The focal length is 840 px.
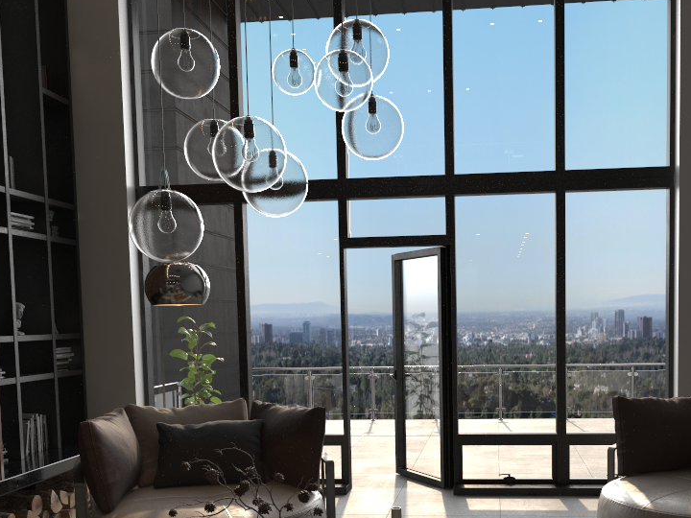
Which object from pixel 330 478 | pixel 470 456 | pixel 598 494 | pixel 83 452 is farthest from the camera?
pixel 470 456

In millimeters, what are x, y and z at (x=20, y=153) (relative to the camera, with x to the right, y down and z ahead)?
(-2413, -758, 6636)

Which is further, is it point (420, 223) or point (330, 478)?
point (420, 223)

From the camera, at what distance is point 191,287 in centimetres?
419

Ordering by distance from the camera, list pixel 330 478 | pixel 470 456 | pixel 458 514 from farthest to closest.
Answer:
pixel 470 456 > pixel 458 514 > pixel 330 478

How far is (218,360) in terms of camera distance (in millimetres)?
7055

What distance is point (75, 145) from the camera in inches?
279

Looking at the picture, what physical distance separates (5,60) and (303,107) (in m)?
2.22

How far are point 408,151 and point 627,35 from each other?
1.88m

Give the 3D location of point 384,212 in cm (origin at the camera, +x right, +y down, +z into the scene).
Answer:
(32, -37, 689)

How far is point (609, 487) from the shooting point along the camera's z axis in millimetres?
4721

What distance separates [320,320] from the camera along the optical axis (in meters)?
6.92

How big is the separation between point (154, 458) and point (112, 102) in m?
3.16

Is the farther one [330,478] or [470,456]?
[470,456]

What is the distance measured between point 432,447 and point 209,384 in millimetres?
1942

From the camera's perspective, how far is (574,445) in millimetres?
6471

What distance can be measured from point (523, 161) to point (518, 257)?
0.75m

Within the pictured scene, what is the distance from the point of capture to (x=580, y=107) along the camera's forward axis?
21.9 ft

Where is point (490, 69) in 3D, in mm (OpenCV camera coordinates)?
(1146, -1468, 6812)

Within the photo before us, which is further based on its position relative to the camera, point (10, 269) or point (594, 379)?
point (594, 379)

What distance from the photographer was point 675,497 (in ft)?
14.1

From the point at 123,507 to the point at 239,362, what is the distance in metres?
2.46

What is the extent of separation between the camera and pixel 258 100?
23.4 ft
